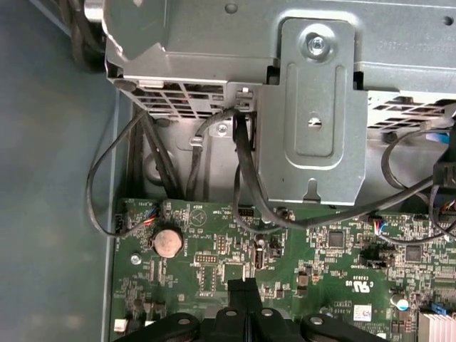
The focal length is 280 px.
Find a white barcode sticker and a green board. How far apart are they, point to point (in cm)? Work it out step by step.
White barcode sticker: at (361, 311), depth ≈ 20.6 cm
Green board: at (317, 273), depth ≈ 20.7 cm
Offset in the image plane ≈ 4.3 cm
Depth offset = 20.7 - 20.6 = 0.1 cm
Distance = √(offset in the image plane² + depth offset²) = √(4.3² + 0.1²) = 4.3 cm
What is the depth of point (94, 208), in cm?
17.6
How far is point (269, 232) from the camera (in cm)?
20.6
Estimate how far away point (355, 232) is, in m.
0.208
